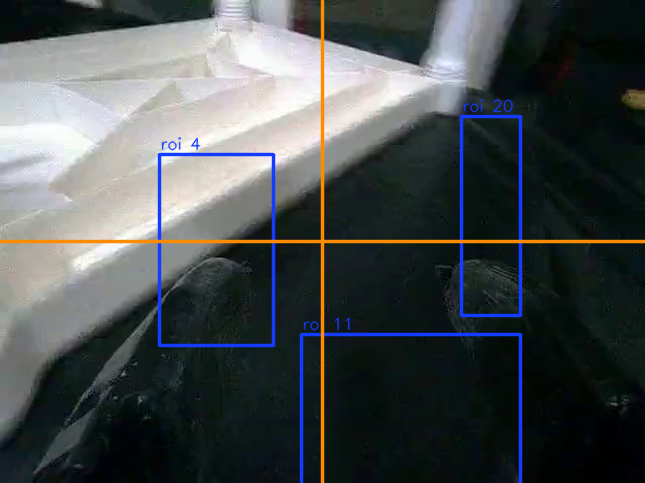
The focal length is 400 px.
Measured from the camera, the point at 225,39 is 498 mm away.
